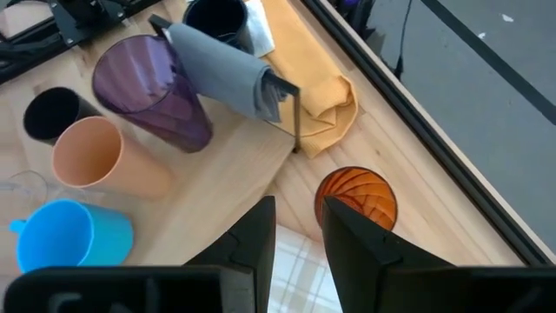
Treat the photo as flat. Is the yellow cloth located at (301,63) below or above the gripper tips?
Above
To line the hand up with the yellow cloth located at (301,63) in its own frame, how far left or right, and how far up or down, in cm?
Right 3.3 centimeters / up 3.8 centimeters
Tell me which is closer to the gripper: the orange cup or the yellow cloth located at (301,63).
The orange cup
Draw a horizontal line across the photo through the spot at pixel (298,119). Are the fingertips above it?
No
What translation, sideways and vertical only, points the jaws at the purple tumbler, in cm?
Left 16.6 centimeters / up 1.9 centimeters
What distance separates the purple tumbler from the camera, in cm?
32.5 centimeters
